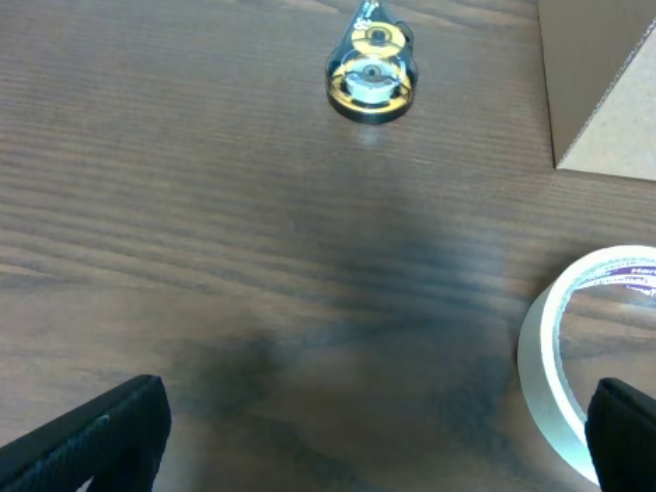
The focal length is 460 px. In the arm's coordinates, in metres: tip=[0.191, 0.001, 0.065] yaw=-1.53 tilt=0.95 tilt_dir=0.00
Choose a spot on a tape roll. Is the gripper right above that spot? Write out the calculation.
Tape roll: pixel (641, 268)
Spot straight below the gripper: (357, 435)
Error right in the image: about 0.113 m
Error up in the image: about 0.062 m
Image right, in the arm's axes = (cos(yaw), sin(yaw)) = (cos(-1.53), sin(-1.53)) = (0.041, -0.999)
Image up, in the arm's axes = (-sin(yaw), cos(yaw)) = (0.999, 0.041)
Move = error right * image right + error up * image up = 0.113 * (0.041, -0.999) + 0.062 * (0.999, 0.041) = (0.067, -0.110) m
Target = tip + move = (0.191, 0.001) + (0.067, -0.110) = (0.258, -0.109) m
Distance to move = sqrt(0.067^2 + (-0.110)^2) = 0.129 m
Lined up (within 0.02 m)? 0.129 >= 0.02, so no
